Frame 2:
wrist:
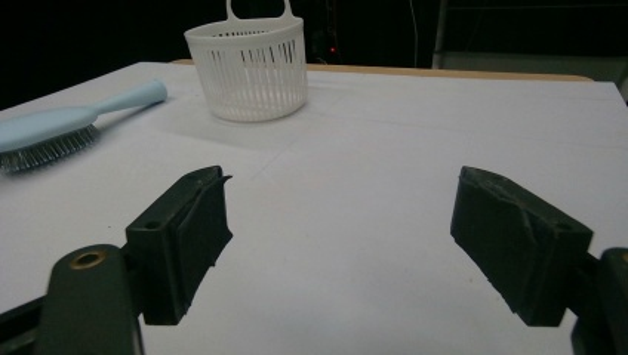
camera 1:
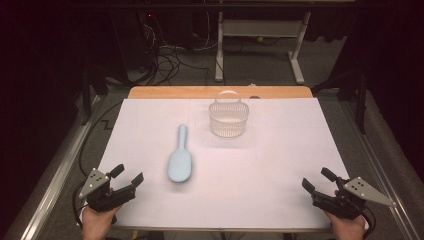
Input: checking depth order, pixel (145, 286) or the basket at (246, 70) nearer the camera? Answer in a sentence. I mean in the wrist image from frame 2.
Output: I'd say pixel (145, 286).
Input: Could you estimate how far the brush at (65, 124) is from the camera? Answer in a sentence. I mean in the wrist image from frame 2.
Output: The camera is 32.6 centimeters from the brush at (65, 124).
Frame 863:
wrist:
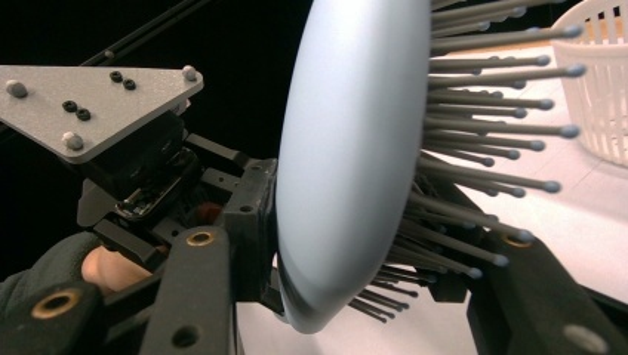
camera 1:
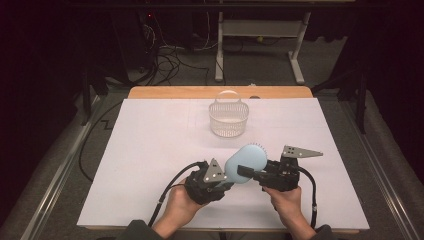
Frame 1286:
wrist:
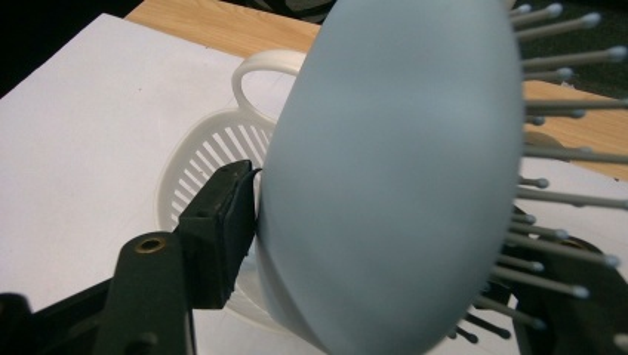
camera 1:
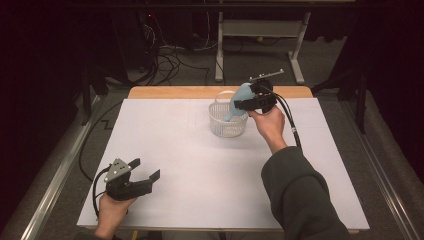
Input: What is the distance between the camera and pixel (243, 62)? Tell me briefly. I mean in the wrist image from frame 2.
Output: Approximately 31.8 centimeters.
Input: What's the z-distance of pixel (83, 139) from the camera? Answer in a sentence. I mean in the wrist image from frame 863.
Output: It's roughly 11.9 centimeters from the lens.
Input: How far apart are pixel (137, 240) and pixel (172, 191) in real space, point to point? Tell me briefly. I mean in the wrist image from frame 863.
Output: Approximately 2.7 centimeters.
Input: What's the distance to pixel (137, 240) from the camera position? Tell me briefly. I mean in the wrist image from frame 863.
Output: Estimated at 14.4 centimeters.
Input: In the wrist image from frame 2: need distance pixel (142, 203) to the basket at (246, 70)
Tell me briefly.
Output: Roughly 16.0 centimeters in a straight line.
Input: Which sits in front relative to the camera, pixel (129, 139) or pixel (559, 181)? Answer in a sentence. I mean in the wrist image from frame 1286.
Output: The closer one is pixel (559, 181).
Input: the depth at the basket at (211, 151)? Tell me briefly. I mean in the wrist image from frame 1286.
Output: Somewhere near 20.5 centimeters.
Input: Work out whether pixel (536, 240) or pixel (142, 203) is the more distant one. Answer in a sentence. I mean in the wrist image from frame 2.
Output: My answer is pixel (142, 203).
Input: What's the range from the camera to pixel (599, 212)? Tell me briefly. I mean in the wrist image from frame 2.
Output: About 20.2 centimeters from the camera.
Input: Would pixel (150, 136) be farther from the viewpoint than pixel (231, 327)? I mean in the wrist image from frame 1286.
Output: Yes.
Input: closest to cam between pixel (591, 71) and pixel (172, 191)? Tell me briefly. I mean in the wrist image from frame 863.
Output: Pixel (172, 191), it seems.
